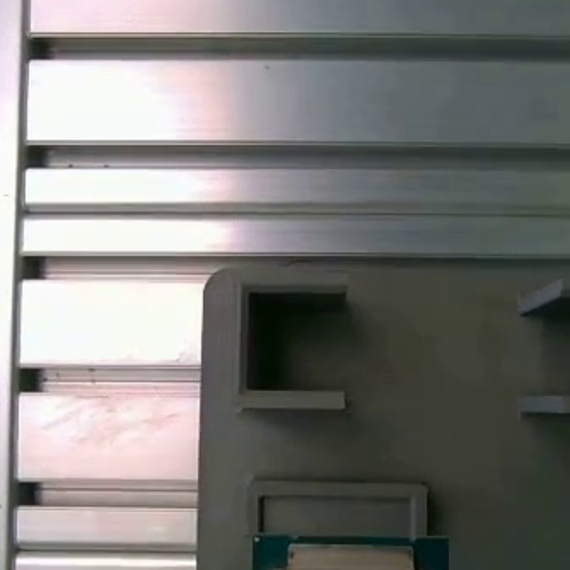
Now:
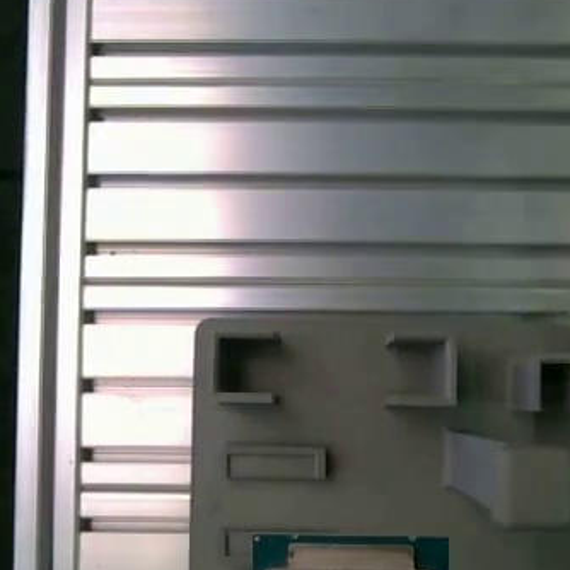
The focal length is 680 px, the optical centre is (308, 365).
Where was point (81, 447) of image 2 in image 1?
[17, 482]
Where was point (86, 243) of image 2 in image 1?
[26, 148]
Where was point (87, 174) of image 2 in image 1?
[29, 40]
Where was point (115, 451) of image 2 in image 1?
[72, 487]
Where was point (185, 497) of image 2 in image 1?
[186, 563]
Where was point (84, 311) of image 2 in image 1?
[23, 258]
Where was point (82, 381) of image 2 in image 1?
[19, 372]
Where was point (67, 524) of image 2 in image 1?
out of view
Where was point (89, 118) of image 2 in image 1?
out of view
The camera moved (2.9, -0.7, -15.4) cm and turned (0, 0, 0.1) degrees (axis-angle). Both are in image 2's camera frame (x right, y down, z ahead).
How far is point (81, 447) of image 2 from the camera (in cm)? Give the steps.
In image 1: (17, 482)
Lens distortion: small
With the camera's turn undone = (17, 482) rotated by (0, 0, -0.1) degrees = (17, 483)
Shift in x = 17 - 81 = -64 px
Pixels from centre = 17 - 308 = -291 px
Depth = (focal length · move right - pixels from centre · move ahead) / shift = (680 · 2.9 - (-291) · (-15.4)) / (-64) = (1972 - 4481.4) / (-64) = -2509.4 / (-64) = 39.2 cm
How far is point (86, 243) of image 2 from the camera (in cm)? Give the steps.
In image 1: (26, 148)
Lens distortion: small
With the camera's turn undone = (26, 148) rotated by (0, 0, -0.1) degrees = (26, 148)
Shift in y = 148 - 243 = -95 px
Pixels from centre = 148 - 365 = -217 px
Depth = (focal length · move down - pixels from centre · move ahead) / shift = (680 · (-0.7) - (-217) · (-15.4)) / (-95) = (-476 - 3341.8) / (-95) = -3817.8 / (-95) = 40.2 cm
